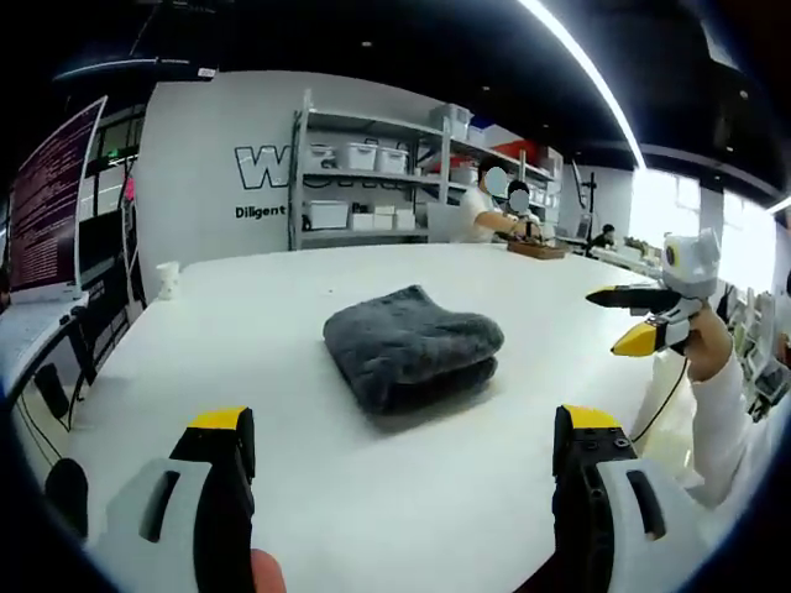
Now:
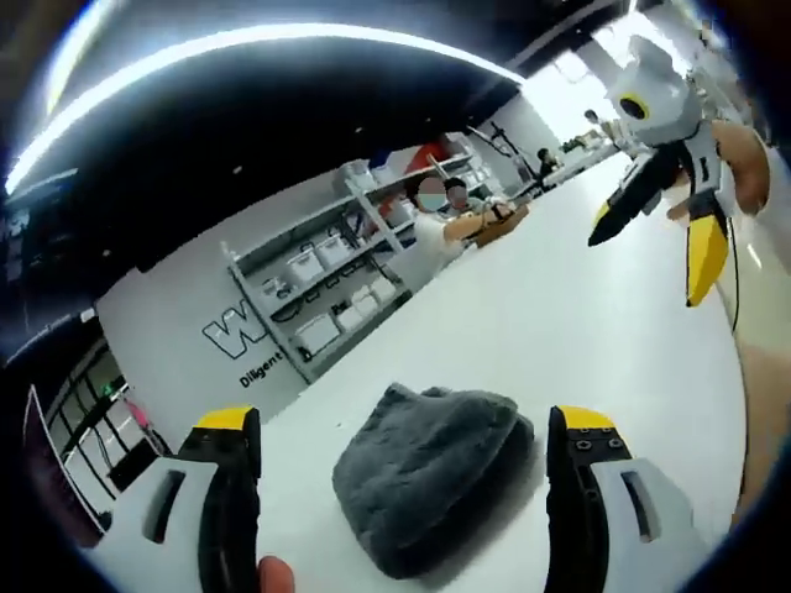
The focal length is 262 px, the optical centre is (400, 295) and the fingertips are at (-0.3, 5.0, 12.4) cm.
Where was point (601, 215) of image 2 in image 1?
[604, 289]
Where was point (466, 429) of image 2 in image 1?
[475, 332]
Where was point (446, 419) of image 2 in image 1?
[464, 320]
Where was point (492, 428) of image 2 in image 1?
[488, 343]
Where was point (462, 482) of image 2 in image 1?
[458, 360]
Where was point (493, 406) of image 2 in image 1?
[496, 332]
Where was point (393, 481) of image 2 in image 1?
[412, 335]
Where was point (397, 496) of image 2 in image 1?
[418, 344]
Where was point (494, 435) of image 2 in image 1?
[487, 348]
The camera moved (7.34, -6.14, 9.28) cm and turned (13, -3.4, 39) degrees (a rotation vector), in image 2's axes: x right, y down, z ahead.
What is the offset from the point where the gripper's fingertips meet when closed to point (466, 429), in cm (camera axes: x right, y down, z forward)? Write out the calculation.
In image 1: (475, 332)
Lens distortion: too large to triangulate
Depth: about 15.7 cm
Right of the camera: about 4.5 cm
Down from the camera: about 9.0 cm
From the fingertips = (right, down, depth) - fingertips = (4.5, 9.0, 15.7) - (-0.3, 5.0, 12.4) = (4.8, 4.0, 3.3) cm
If I closed now, would that point be between the fingertips? no
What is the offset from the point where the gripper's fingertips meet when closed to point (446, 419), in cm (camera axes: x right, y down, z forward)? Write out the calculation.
In image 1: (464, 320)
Lens distortion: too large to triangulate
Depth: about 17.3 cm
Right of the camera: about 3.3 cm
Down from the camera: about 9.0 cm
From the fingertips = (right, down, depth) - fingertips = (3.3, 9.0, 17.3) - (-0.3, 5.0, 12.4) = (3.6, 4.0, 4.9) cm
If I closed now, would that point be between the fingertips? no
